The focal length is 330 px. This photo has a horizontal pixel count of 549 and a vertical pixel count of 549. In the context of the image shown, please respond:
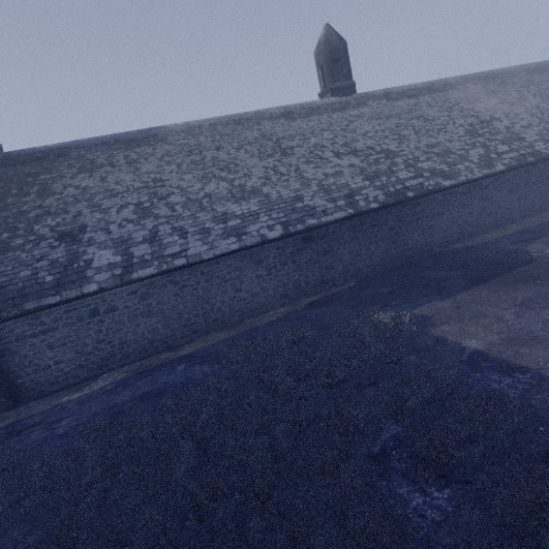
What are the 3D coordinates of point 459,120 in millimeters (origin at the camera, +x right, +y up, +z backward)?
(10810, 9019, -19626)

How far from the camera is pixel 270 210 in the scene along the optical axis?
13.8 meters

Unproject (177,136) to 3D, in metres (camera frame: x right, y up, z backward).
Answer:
(-4.91, 6.93, -16.64)

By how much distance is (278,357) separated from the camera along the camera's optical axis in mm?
8979

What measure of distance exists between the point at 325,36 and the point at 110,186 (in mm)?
15344

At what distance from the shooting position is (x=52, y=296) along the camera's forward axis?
10.7 metres

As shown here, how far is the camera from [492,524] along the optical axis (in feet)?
12.6

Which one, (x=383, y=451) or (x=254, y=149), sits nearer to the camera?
(x=383, y=451)

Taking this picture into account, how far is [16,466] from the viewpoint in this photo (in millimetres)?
7014

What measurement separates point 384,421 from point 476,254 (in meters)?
10.9

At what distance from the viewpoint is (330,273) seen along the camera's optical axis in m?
14.2

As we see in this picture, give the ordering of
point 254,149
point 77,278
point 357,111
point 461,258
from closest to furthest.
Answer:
point 77,278 → point 461,258 → point 254,149 → point 357,111

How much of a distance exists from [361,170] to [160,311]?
1113 centimetres

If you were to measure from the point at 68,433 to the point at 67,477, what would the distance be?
7.81 ft

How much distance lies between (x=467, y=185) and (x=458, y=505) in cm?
1559

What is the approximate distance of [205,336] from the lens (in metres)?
12.5

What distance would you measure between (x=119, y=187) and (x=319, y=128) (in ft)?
35.6

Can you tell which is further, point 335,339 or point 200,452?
point 335,339

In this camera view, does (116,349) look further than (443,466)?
Yes

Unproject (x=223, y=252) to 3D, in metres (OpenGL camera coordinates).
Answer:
(-1.89, 0.81, -12.25)

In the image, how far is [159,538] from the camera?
4.80m

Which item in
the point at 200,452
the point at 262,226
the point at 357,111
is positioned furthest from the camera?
the point at 357,111

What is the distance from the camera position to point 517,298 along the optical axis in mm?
9623
